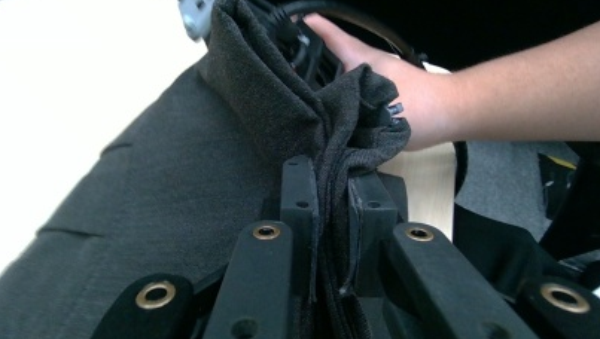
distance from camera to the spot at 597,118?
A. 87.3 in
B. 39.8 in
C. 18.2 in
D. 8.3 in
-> D
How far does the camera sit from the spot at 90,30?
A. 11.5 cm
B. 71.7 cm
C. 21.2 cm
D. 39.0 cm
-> D
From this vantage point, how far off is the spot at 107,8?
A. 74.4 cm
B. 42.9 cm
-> B
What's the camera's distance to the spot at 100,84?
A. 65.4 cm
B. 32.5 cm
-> B
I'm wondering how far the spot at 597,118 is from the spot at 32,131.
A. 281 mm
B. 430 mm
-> B
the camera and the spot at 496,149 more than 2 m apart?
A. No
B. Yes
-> A
